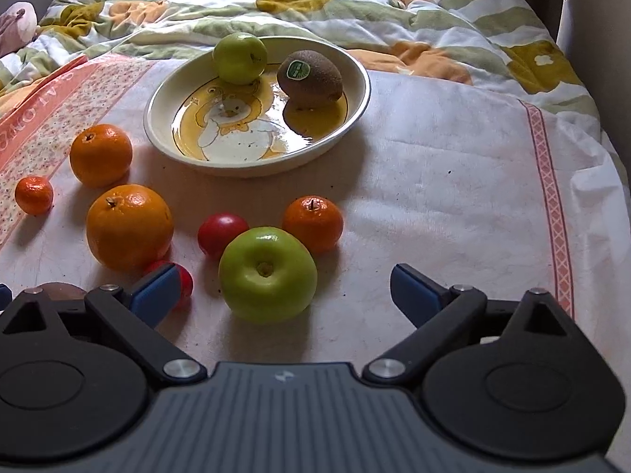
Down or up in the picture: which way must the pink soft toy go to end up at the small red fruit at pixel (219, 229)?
down
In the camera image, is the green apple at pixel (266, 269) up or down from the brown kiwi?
down
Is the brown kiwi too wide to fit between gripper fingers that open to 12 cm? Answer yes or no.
no
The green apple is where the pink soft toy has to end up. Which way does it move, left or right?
right
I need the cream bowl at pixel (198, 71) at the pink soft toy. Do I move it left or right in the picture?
left
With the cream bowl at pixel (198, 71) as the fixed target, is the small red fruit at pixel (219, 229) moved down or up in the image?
up
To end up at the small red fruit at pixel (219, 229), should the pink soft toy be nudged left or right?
right
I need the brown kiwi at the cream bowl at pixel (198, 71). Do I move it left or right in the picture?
left
